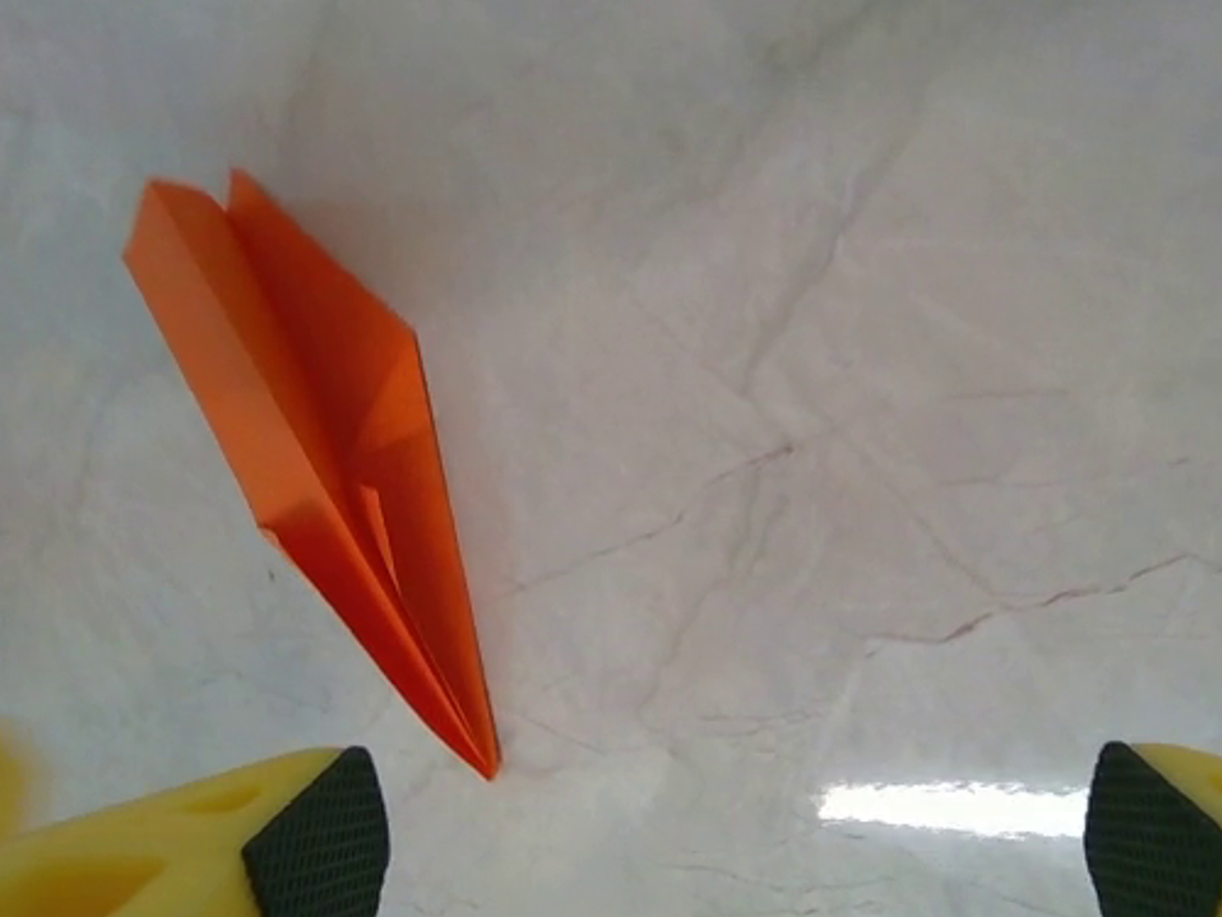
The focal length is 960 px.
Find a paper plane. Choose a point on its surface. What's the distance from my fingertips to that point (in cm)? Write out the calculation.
Where the fingertips would meet: at (734, 796), depth ≈ 9.3 cm
Paper plane: at (318, 443), depth ≈ 28.3 cm
Forward = object depth - fingertip depth = 28.3 - 9.3 = 19.0 cm
Right of the fingertips ≈ -12.0 cm
Down from the fingertips ≈ -3.2 cm
Total distance = sqrt(forward^2 + right^2 + down^2) = sqrt(19.0^2 + (-12.0)^2 + (-3.2)^2) = 22.7 cm
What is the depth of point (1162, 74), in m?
0.164
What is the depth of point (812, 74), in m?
0.199
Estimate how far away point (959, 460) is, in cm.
19.5
